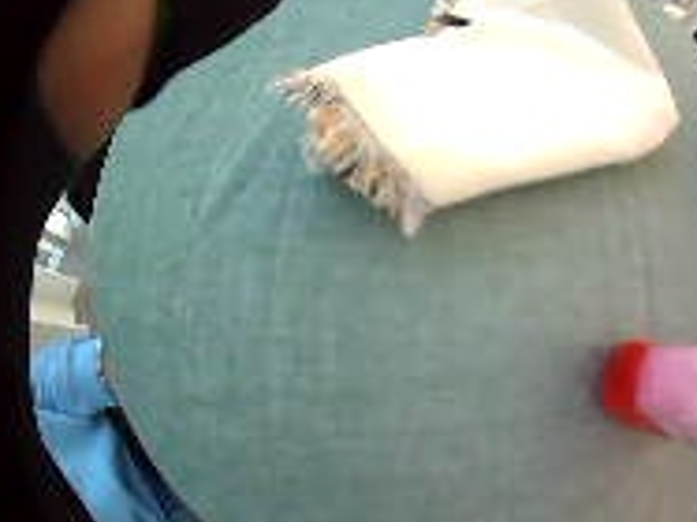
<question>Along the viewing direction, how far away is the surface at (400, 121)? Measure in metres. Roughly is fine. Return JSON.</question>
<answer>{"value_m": 0.13}</answer>
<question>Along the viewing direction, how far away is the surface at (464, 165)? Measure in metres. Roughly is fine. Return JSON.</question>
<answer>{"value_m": 0.12}</answer>
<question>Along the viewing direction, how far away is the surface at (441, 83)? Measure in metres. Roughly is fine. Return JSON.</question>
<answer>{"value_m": 0.13}</answer>
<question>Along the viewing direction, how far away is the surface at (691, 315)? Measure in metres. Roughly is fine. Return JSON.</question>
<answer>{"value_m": 0.11}</answer>
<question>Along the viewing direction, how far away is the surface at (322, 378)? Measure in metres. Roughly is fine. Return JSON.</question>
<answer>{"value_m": 0.14}</answer>
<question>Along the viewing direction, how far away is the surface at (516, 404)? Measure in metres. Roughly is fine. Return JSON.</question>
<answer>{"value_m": 0.12}</answer>
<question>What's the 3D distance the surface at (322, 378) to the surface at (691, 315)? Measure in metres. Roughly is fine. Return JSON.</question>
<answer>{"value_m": 0.24}</answer>
